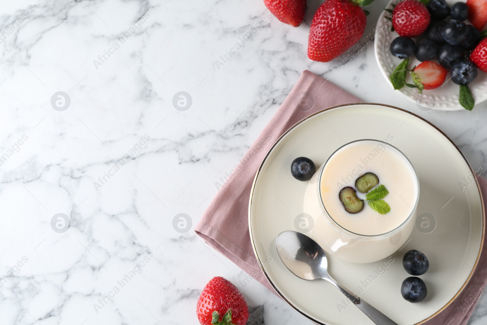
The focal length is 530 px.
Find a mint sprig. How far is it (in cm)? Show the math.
Position in the image: (400, 74)
Endpoints: (394, 89), (407, 57)
Size in pixels = sqrt((407 - 394)^2 + (89 - 57)^2) = 35 px
Actual size: about 3.0 cm
Depth = focal length * actual size / size in pixels = 530 * 3.0 / 35 = 45.4 cm
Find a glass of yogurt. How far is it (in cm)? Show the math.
Position in the image: (371, 219)
Endpoints: (344, 259), (383, 141)
Size in pixels = sqrt((383 - 344)^2 + (259 - 141)^2) = 124 px
Actual size: about 9.1 cm
Depth = focal length * actual size / size in pixels = 530 * 9.1 / 124 = 38.9 cm
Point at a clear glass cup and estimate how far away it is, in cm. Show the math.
Position in the image: (355, 239)
Endpoints: (304, 211), (410, 233)
Size in pixels = sqrt((410 - 304)^2 + (233 - 211)^2) = 108 px
Actual size: about 8.0 cm
Depth = focal length * actual size / size in pixels = 530 * 8.0 / 108 = 39.3 cm
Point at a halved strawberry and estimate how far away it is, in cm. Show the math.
Position in the image: (429, 75)
Endpoints: (412, 78), (447, 71)
Size in pixels = sqrt((447 - 412)^2 + (78 - 71)^2) = 36 px
Actual size: about 3.0 cm
Depth = focal length * actual size / size in pixels = 530 * 3.0 / 36 = 44.2 cm
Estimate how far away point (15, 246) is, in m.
0.500
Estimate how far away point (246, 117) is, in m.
0.493
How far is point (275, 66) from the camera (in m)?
0.497
